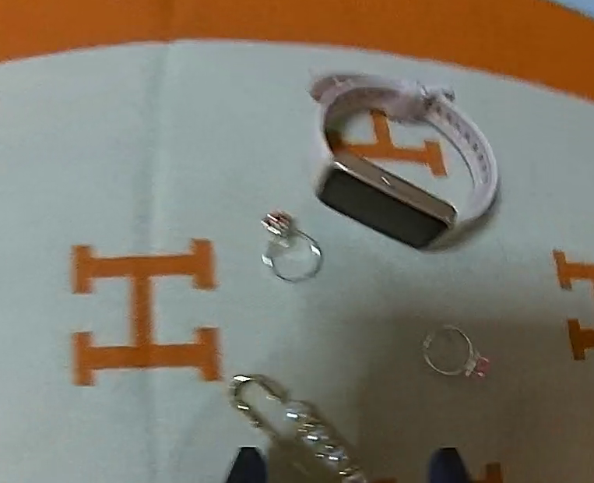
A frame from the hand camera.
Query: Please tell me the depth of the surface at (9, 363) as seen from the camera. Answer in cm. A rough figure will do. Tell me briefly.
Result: Somewhere near 13 centimetres.
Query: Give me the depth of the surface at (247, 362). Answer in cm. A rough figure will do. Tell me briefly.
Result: Close to 14 centimetres.
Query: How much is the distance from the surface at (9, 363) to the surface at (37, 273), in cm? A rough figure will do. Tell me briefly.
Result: Estimated: 3 centimetres.
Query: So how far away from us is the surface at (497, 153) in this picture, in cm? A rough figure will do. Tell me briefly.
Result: Somewhere near 18 centimetres.
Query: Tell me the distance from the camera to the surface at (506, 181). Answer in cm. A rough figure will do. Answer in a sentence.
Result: It's 18 centimetres away.
